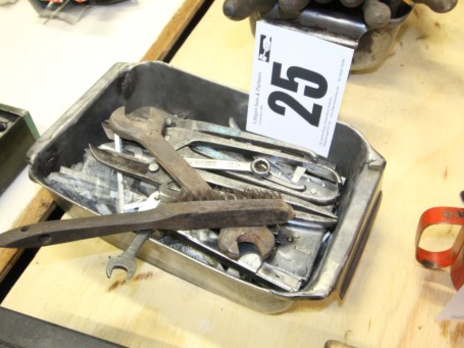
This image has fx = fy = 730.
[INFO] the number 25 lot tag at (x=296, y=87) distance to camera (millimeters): 812
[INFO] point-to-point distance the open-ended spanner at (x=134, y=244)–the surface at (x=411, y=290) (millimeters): 308
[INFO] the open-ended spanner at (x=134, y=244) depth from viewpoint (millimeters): 716
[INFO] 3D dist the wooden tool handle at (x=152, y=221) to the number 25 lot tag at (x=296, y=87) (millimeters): 227
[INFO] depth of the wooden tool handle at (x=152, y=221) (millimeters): 711
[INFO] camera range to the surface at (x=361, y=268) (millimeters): 812
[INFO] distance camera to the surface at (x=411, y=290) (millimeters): 794
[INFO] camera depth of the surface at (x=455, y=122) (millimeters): 958
